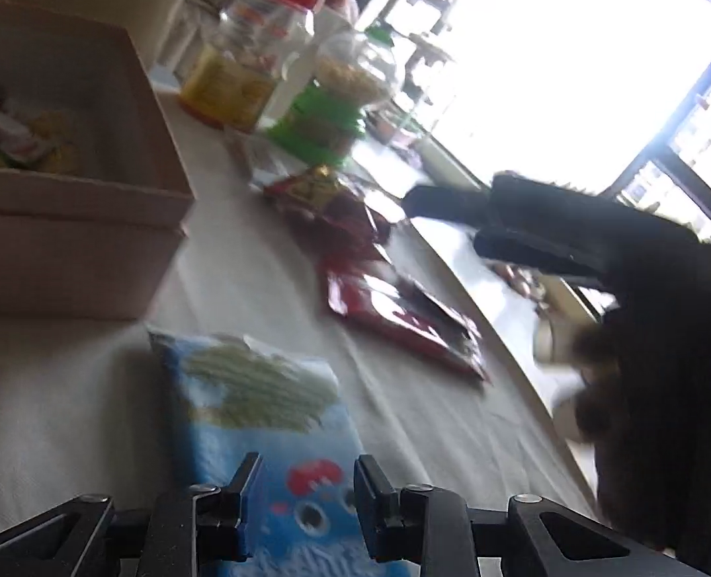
Input: Depth estimate for the green-lidded jar @ [346, 83], please. (in cm) No need to be exact. Don't use digits.
Output: Forty-four centimetres
Input: If you measured straight from the blue snack bag @ [256, 404] to point [142, 273] with a ruler, what would you get, in cm? No need to be exact. Don't use digits.
Output: Seven centimetres
Input: I need to know: is the blue snack bag @ [256, 404] nearer the camera than point [192, 44] is?
Output: Yep
Input: Quick one: depth of the red-lidded jar @ [253, 57], in cm? No need to be exact. Don't use digits.
Output: Thirty-nine centimetres
Input: How far from the camera would you say point [704, 345] is, in cm? No need to be exact. Don't use digits.
Output: Fifteen centimetres
